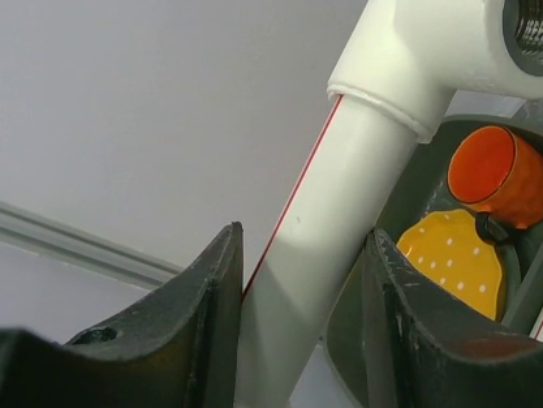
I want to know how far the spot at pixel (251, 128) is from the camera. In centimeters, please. 60.4 centimeters
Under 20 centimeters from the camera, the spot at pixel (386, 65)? Yep
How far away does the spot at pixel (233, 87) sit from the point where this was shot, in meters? 0.575 meters
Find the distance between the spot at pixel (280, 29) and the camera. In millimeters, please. 547 millimeters
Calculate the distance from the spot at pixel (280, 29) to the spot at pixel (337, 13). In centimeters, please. 6.6 centimeters
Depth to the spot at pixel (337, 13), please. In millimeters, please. 546 millimeters
